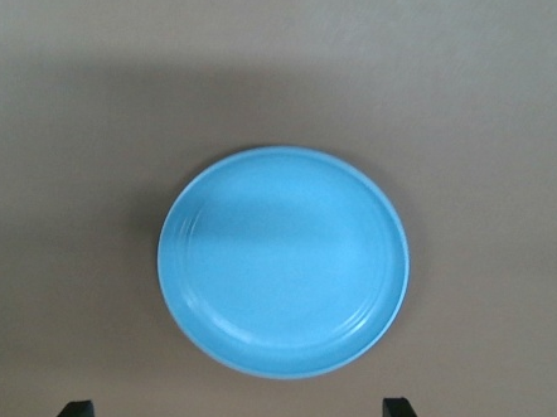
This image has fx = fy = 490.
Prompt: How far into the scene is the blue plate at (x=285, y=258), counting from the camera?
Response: 39.9 centimeters

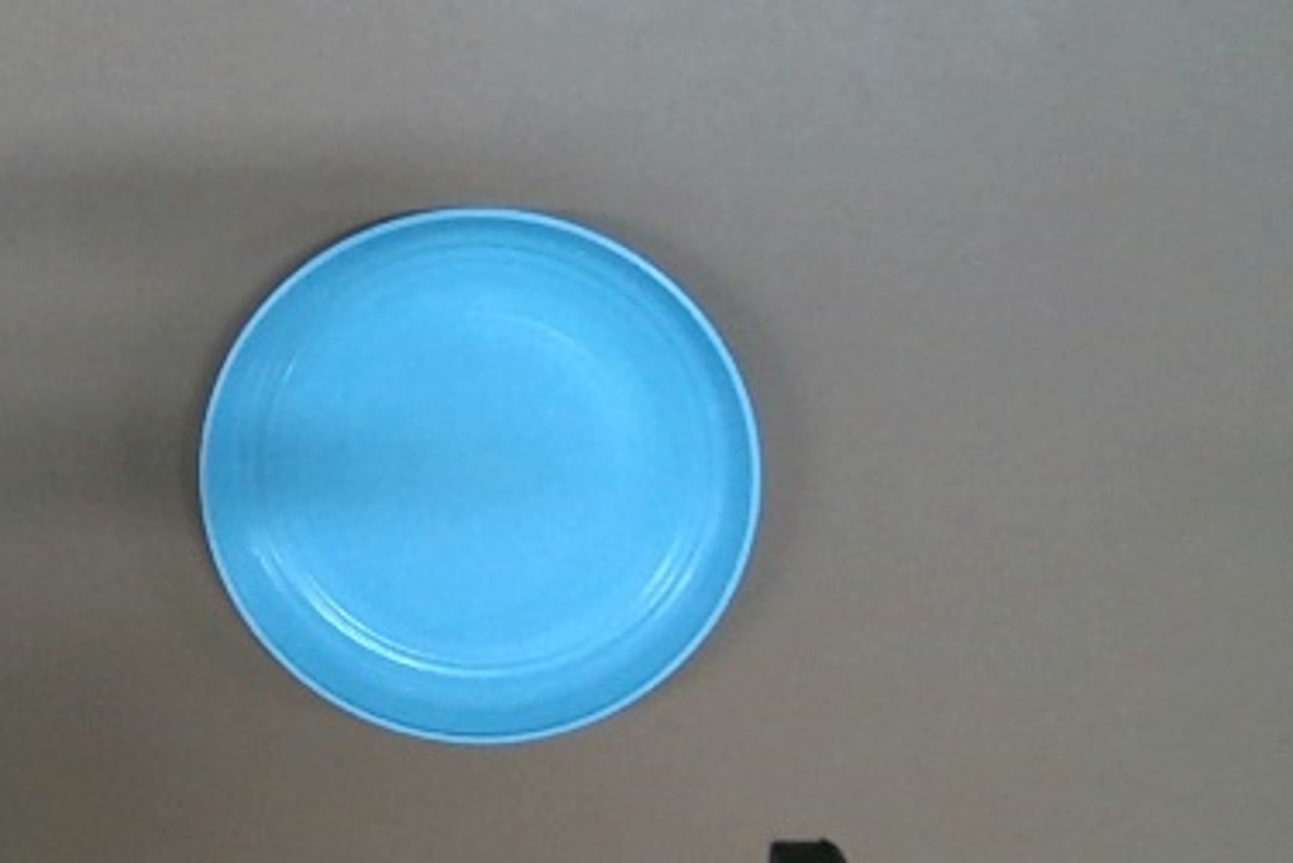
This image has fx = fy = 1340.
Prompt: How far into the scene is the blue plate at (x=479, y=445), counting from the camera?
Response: 48.4 centimeters

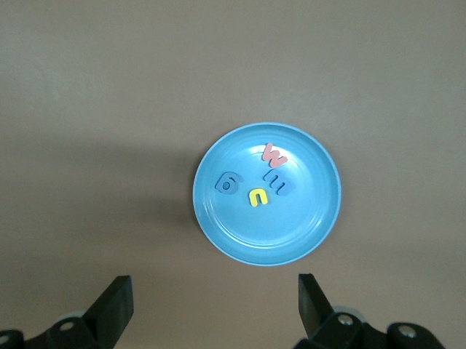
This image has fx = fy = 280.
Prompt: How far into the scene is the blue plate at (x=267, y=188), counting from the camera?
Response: 39.3 centimeters

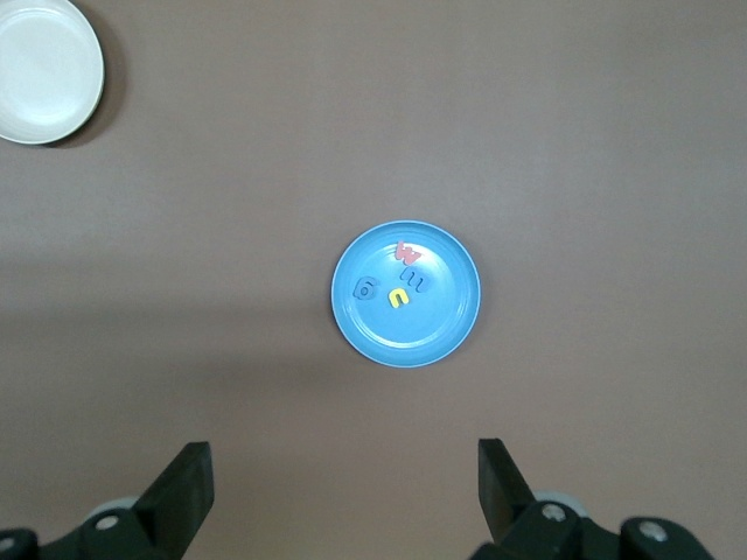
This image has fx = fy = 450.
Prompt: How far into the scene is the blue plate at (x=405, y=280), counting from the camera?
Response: 61.5 centimeters

